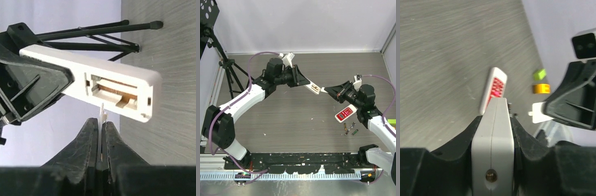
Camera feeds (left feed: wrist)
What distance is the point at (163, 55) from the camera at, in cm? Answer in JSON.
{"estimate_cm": 52.5}

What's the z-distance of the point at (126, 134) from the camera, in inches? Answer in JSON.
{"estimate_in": 30.0}

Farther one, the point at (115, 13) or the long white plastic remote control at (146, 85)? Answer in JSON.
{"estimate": "point at (115, 13)"}

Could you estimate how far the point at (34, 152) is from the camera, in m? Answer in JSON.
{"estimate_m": 0.849}

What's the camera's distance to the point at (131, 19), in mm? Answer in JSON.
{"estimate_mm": 710}

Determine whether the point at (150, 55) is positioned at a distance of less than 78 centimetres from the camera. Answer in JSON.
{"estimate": true}

